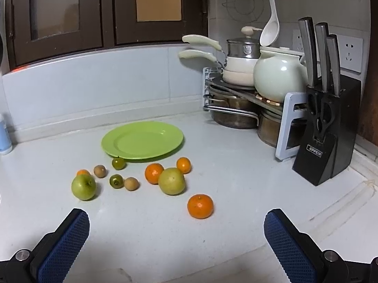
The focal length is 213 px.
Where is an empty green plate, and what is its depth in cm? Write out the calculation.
Pixel: (143, 139)
Endpoints: (100, 144), (184, 138)
Size in the image = √((184 − 100)² + (144 − 138)²) = 84 px
Actual size ≈ 22.3 cm
Distance from the camera = focal length × actual size ÷ size in the image = 213 × 22.3 ÷ 84 = 56.5 cm
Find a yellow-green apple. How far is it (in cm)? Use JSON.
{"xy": [172, 181], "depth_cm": 37.2}
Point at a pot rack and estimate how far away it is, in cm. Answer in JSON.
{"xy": [289, 126], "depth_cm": 42.6}
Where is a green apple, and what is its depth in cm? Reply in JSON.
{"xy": [84, 186], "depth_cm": 35.9}
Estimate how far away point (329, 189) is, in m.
0.37
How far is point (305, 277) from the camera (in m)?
0.06
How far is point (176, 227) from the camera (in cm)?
32.3
